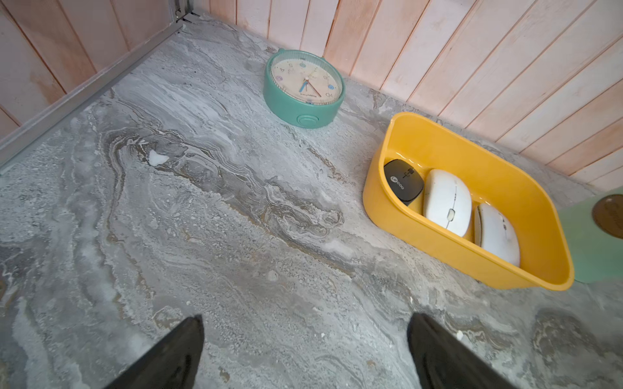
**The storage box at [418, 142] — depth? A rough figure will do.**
32 cm

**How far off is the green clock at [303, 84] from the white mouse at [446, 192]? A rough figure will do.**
24 cm

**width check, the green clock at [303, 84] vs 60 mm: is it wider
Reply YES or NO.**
YES

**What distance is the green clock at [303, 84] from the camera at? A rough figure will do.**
32 cm

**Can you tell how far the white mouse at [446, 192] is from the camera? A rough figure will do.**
28 cm

